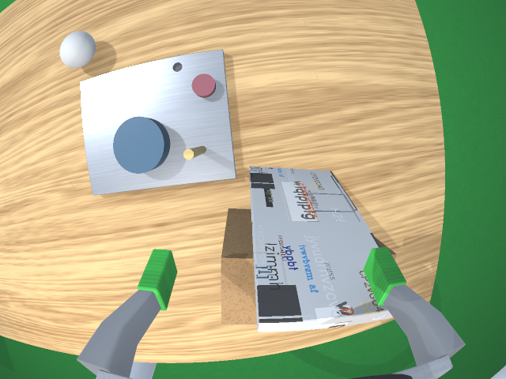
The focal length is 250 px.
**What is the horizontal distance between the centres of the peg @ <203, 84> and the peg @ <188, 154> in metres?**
0.058

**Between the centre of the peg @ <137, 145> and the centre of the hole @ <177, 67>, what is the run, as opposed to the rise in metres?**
0.078

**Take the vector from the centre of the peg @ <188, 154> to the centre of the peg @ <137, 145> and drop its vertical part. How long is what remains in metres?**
0.055

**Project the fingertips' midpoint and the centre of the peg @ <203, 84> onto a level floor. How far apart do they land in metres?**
0.112

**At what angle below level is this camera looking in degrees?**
78

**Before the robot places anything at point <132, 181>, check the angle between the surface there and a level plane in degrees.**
0

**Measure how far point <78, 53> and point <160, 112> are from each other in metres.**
0.109

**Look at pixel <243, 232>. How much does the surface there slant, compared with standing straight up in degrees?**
0

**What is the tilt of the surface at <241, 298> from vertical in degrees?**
90

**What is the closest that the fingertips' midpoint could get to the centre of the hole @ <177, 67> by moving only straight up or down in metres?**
0.142

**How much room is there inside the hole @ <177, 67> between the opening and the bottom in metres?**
0.009

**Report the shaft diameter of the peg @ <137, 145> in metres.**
0.050

